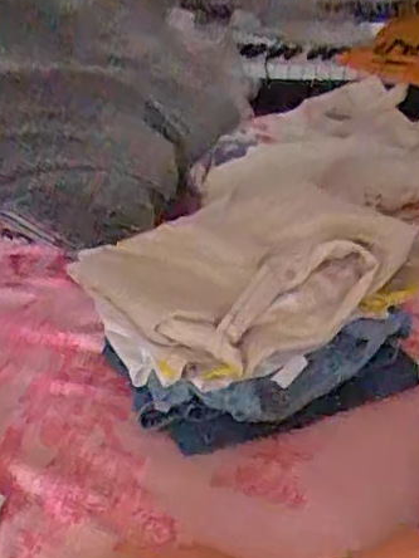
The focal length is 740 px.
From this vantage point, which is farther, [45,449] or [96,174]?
[96,174]

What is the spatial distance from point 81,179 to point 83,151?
3.3 cm

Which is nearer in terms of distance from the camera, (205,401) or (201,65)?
(205,401)

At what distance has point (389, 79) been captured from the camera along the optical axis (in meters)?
1.15

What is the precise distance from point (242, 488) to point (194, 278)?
0.22 m

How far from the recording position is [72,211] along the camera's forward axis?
0.92m

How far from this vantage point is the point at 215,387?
60.6 cm

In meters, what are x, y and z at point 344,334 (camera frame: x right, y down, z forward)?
(0.117, 0.050, 0.644)

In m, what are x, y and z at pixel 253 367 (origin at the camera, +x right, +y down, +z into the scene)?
(0.037, 0.074, 0.611)

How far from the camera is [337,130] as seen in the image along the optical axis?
3.493 feet

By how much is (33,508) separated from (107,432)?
0.10m

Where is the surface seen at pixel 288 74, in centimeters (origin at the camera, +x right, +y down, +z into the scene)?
(13.2, -33.2, 130.2)

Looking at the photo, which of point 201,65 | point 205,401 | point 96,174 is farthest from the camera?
point 201,65

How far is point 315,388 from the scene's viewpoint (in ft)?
2.08

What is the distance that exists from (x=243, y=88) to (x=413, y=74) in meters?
0.25

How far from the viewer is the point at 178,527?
0.55 m

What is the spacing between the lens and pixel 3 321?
0.82 m

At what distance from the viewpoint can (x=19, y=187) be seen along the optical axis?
2.941 feet

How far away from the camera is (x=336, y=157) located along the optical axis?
1.04 metres

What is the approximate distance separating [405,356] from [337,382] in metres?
0.10

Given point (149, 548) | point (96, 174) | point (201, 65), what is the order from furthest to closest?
point (201, 65) → point (96, 174) → point (149, 548)

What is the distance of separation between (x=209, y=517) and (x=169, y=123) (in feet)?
2.00

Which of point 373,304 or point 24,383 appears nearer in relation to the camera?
point 373,304
